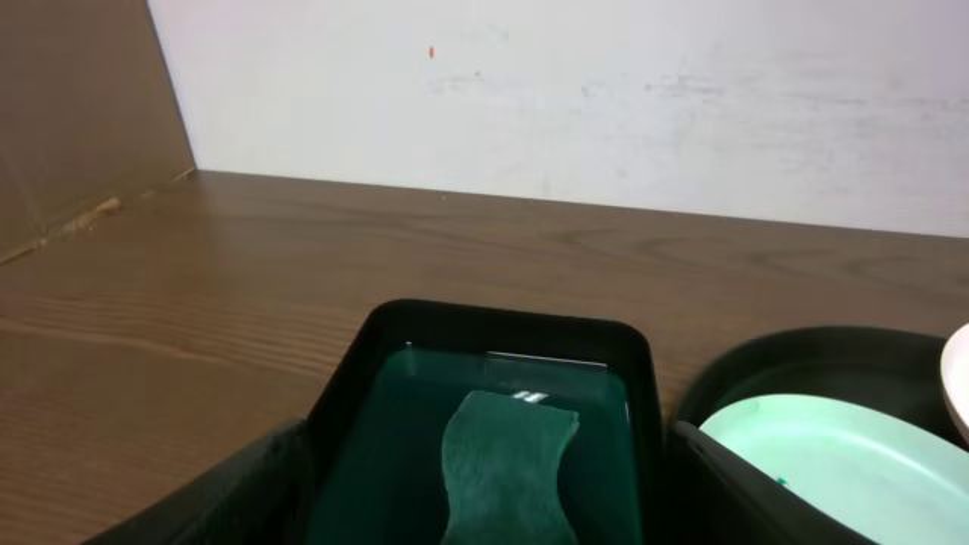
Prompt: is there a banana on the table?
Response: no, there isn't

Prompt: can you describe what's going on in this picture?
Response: a black tray with a wavy-sided green sponge-like piece in it sits on a dark wood-grain surface. to the right there's a pale green dish, a round black item and part of something white at the edge. behind it all is a scuffed white wall, with a brown panel on the left.

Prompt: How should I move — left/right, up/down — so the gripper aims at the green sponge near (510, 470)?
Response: right by 0.011 metres; down by 0.125 metres

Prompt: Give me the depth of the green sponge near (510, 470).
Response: 0.246 metres

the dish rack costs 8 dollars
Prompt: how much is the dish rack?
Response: 8 dollars

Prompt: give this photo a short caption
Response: tray and dishes on a wooden tabletop

